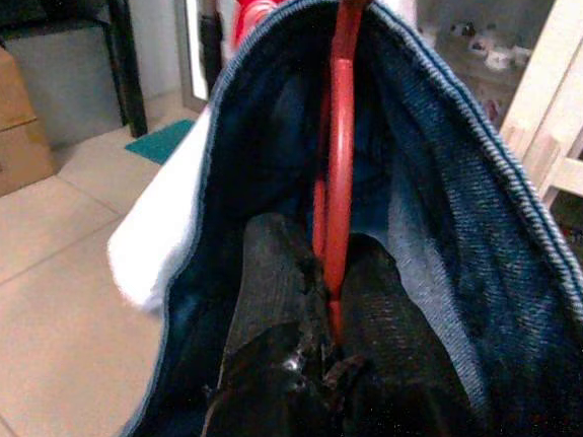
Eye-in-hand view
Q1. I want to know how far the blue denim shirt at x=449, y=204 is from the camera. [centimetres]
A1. 8.7 centimetres.

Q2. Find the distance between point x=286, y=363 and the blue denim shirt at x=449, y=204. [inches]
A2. 2.0 inches.

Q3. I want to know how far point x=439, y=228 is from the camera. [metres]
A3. 0.096 metres.

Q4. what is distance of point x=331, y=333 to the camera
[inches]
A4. 2.6 inches.

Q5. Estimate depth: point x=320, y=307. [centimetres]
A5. 6.6 centimetres.

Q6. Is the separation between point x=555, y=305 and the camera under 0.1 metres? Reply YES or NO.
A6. YES.

